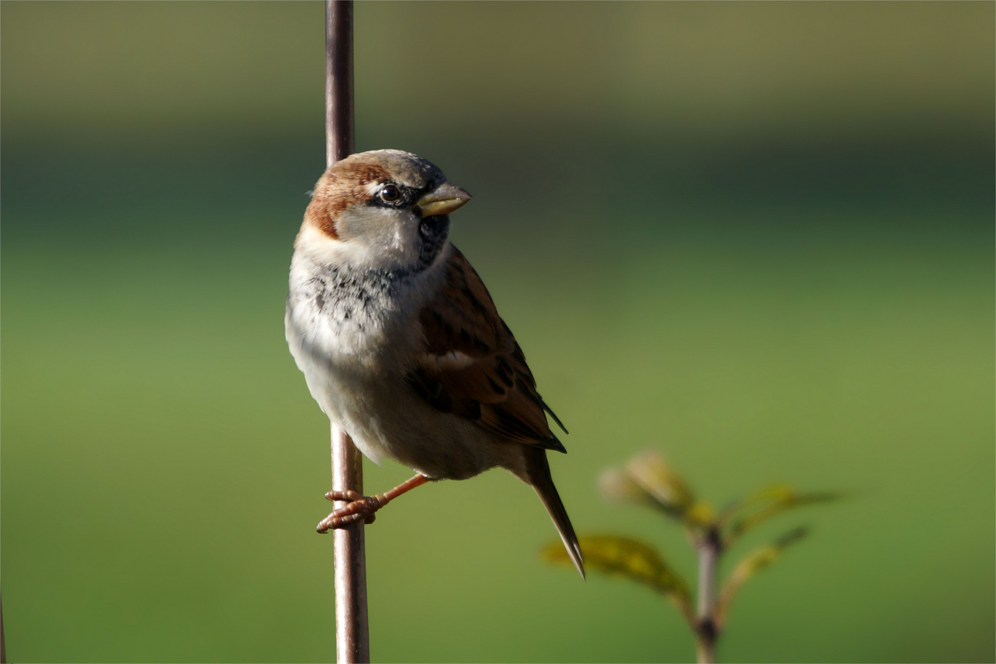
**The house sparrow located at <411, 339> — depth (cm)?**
39.5 cm

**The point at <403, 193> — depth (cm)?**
37.6 cm

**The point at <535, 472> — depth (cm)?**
44.2 cm

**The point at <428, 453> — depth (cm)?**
41.3 cm

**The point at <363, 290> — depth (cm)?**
38.9 cm

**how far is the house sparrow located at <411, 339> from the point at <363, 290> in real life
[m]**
0.020 m

